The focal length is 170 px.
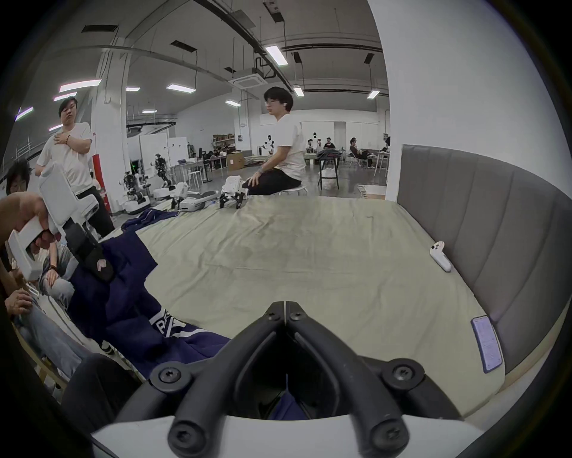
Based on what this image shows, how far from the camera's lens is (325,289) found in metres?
0.40

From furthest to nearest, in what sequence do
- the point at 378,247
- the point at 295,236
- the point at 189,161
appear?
the point at 189,161
the point at 295,236
the point at 378,247

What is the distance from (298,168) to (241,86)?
227.55 inches

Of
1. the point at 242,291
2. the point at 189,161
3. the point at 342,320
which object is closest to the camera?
the point at 342,320

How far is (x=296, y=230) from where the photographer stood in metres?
0.68

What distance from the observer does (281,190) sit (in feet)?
4.21

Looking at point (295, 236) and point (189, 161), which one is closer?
point (295, 236)

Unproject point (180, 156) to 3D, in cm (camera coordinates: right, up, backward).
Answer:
(-359.6, 245.9, -468.9)

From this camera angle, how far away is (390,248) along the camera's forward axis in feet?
1.72

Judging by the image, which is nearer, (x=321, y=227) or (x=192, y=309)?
(x=192, y=309)

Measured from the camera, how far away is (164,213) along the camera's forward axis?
96.5 centimetres

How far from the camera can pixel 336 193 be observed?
2.97 metres

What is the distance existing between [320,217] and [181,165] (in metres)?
5.12

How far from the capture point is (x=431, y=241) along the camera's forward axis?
53.0cm

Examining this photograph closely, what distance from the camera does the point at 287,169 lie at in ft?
4.16

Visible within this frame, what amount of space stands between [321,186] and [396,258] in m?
2.86

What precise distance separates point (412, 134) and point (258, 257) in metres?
1.16

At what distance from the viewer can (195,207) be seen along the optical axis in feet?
3.22

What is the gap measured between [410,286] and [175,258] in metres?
0.77

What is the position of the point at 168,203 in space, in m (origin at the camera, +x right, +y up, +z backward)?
(-1.043, 0.230, -1.260)

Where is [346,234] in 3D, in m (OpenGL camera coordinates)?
(0.238, -0.019, -0.633)

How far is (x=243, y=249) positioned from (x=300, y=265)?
213 mm

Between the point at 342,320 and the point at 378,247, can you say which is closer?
the point at 342,320
